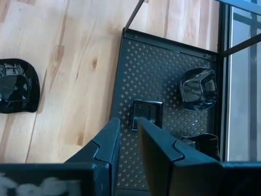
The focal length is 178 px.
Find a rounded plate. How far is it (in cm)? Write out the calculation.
Pixel: (198, 88)
Edge pixels: (195, 68), (201, 109)
Size in the image = sqrt((201 - 195)**2 + (109 - 68)**2) = 41 px
Actual size ~ 8.6 cm
Distance from the camera = focal length * actual size / size in the image = 178 * 8.6 / 41 = 37.3 cm
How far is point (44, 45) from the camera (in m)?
0.324
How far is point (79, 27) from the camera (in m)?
0.344
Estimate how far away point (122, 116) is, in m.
0.336
